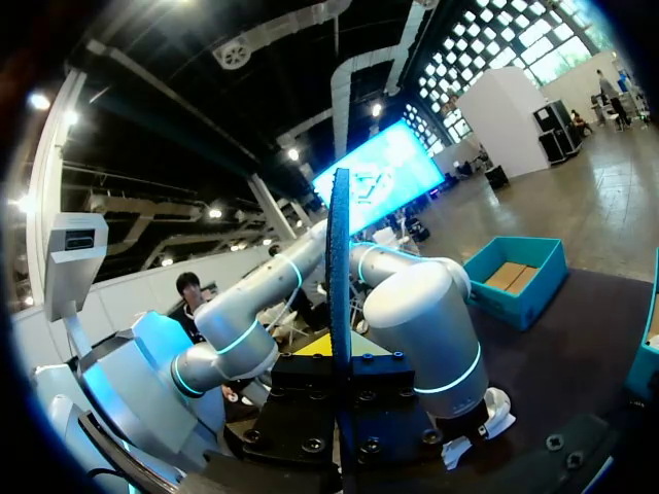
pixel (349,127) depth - 648.6 cm
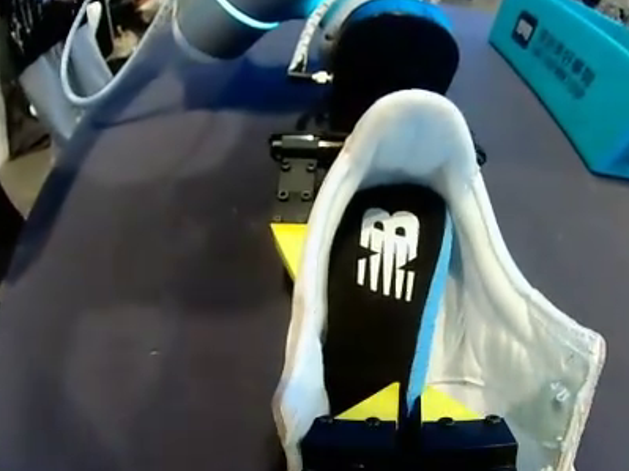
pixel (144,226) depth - 24.7 cm
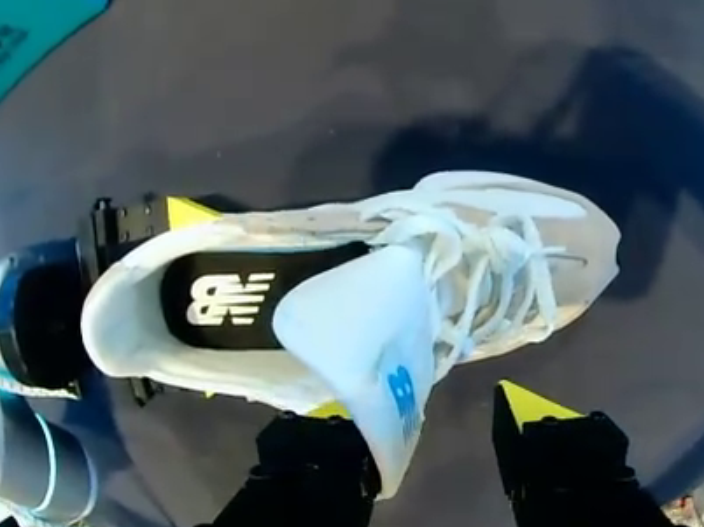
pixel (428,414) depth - 25.4 cm
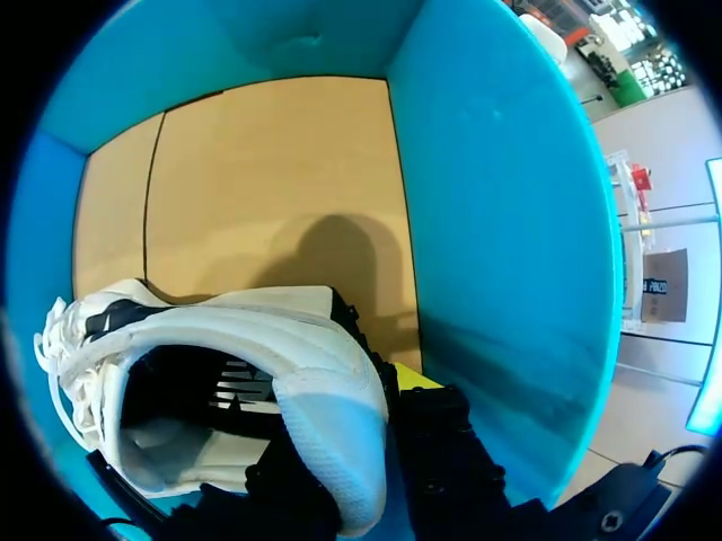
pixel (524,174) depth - 6.6 cm
